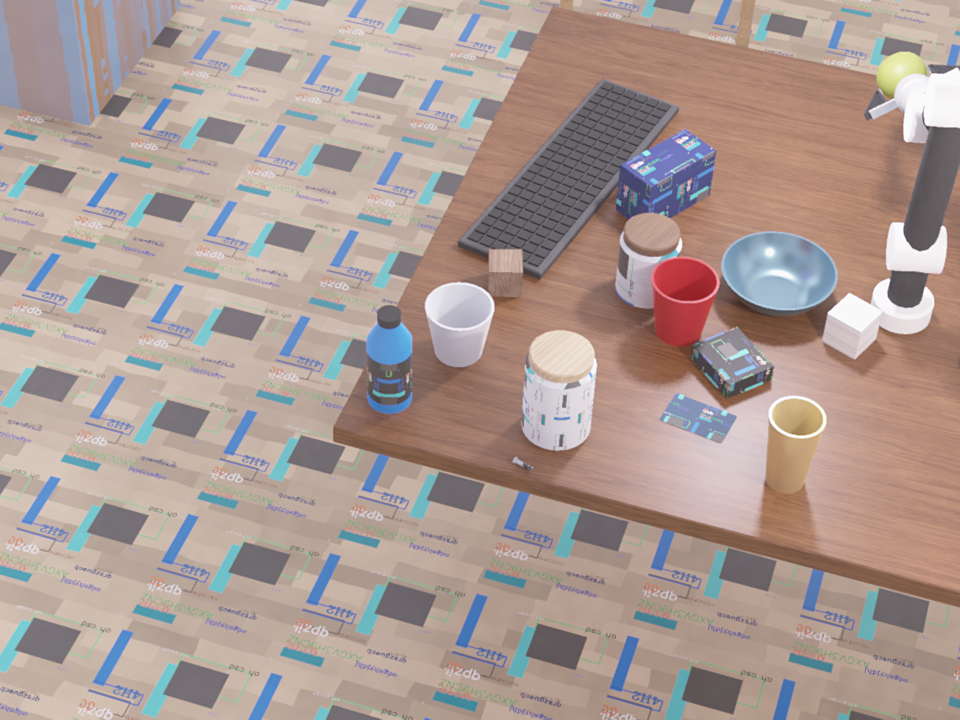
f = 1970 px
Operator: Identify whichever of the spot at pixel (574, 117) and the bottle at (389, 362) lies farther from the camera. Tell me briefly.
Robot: I think the spot at pixel (574, 117).
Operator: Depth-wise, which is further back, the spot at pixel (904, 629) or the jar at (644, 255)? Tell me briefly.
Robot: The spot at pixel (904, 629) is further.
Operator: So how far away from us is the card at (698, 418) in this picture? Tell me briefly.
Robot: It's 2.51 meters away.
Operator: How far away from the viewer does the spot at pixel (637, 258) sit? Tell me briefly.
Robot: 2.59 meters, roughly.
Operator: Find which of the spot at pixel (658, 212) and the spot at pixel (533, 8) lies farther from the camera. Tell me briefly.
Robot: Probably the spot at pixel (533, 8).
